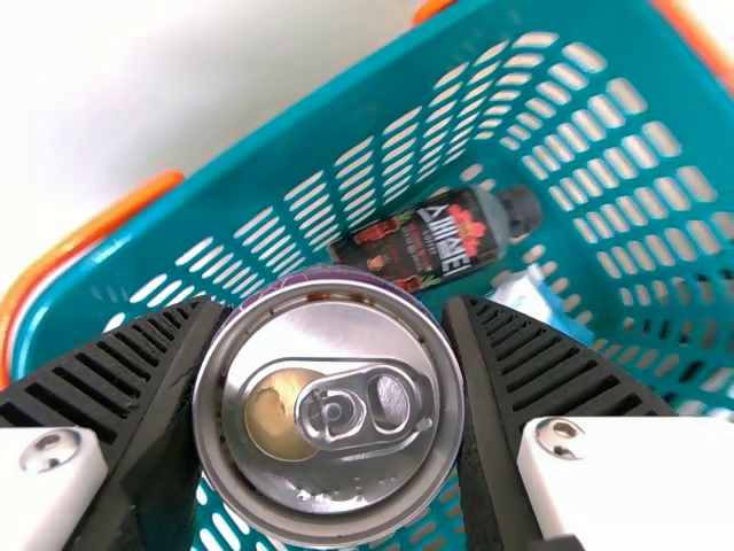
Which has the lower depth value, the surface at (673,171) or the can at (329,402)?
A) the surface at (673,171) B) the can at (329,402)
B) the can at (329,402)

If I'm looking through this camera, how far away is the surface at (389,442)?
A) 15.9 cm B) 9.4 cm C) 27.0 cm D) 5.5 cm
B) 9.4 cm

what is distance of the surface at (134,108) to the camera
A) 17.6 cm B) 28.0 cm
B) 28.0 cm

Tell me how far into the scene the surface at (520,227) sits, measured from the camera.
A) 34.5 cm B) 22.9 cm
A) 34.5 cm

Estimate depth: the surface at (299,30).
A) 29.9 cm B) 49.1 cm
A) 29.9 cm

